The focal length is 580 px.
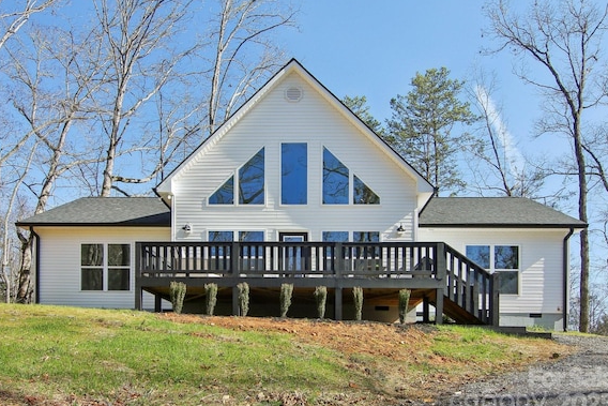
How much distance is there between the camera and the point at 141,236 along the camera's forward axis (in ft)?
58.6

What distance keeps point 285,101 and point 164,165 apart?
52.4ft

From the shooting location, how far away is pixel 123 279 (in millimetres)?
17715

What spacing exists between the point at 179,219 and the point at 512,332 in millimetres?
9094

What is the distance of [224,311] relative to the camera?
53.3 feet

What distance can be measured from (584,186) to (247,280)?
673 inches

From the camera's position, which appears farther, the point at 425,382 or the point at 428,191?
the point at 428,191

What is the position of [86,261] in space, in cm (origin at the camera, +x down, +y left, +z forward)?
(181, 670, 1770)

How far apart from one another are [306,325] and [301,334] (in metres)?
1.02

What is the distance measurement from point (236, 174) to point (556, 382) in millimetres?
10319

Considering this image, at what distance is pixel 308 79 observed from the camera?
16.3m

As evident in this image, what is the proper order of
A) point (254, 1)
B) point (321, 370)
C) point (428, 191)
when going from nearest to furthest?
point (321, 370) → point (428, 191) → point (254, 1)

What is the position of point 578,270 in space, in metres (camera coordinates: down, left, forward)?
(3.96, -16.14, 34.19)

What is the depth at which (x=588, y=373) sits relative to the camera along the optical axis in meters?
9.09

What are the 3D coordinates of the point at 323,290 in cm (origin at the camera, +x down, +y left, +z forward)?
(197, -44, 1296)

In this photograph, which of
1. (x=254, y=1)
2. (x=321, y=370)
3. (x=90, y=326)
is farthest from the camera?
(x=254, y=1)

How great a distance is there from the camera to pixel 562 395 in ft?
24.7

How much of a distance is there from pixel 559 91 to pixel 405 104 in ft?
31.6

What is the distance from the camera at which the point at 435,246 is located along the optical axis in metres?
13.1

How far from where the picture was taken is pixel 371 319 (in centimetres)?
1691

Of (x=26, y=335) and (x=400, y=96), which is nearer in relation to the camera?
(x=26, y=335)

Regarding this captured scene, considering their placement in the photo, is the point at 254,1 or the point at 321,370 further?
the point at 254,1

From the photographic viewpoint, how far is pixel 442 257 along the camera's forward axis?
1306 cm
